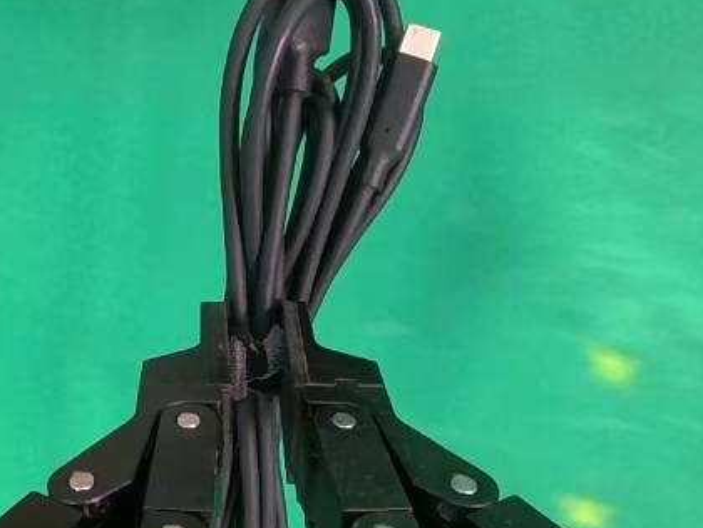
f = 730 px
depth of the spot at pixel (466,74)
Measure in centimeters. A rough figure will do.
approximately 29 centimeters
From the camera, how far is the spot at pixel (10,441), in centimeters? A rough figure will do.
approximately 33 centimeters
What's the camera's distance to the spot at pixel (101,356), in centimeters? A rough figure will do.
approximately 32 centimeters
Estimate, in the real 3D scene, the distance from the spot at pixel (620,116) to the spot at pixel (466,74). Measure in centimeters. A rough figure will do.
approximately 6 centimeters
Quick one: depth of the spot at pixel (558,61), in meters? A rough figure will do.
approximately 0.29 meters
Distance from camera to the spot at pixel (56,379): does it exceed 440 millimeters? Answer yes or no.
no
